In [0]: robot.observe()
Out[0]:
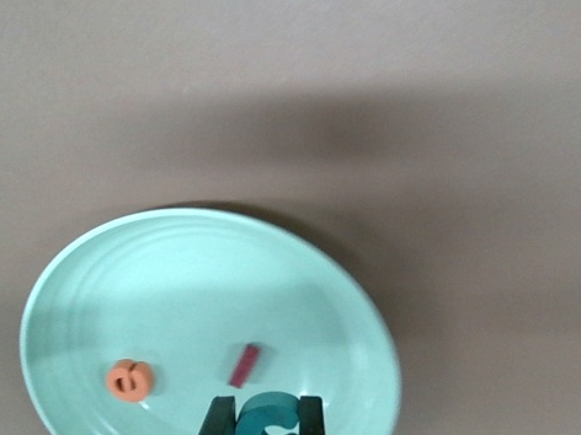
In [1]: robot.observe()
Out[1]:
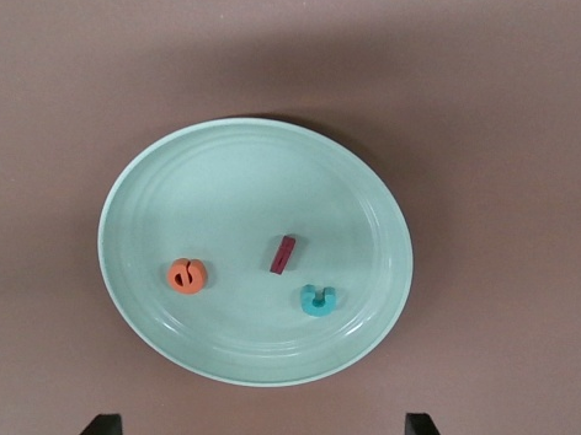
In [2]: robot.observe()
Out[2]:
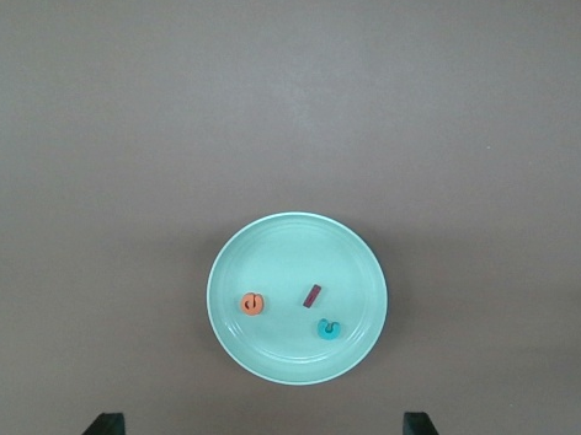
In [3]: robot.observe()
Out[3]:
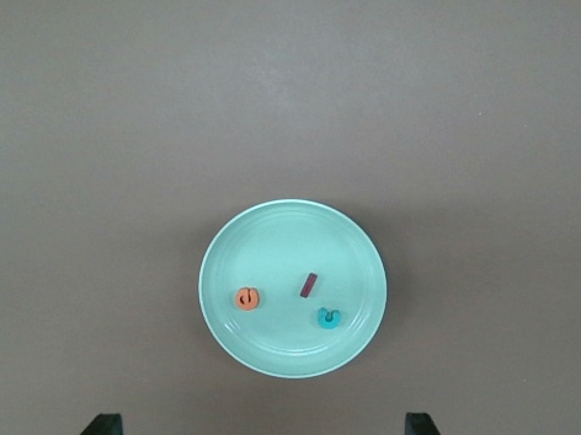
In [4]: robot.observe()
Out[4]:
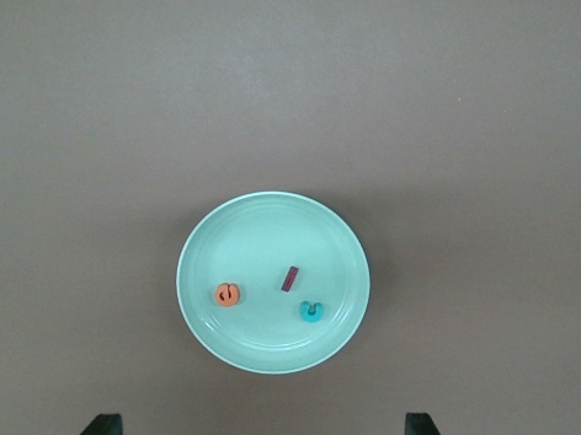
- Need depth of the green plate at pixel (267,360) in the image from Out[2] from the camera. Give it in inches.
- 21.4 in
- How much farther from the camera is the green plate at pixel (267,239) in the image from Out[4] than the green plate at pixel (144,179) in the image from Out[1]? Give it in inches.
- 8.2 in
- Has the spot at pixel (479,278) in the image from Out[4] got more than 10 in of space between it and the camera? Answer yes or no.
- Yes
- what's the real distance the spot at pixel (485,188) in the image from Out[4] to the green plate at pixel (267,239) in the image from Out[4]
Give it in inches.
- 9.2 in
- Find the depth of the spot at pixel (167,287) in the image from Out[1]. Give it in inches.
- 13.1 in
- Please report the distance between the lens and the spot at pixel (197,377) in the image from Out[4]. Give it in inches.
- 20.9 in
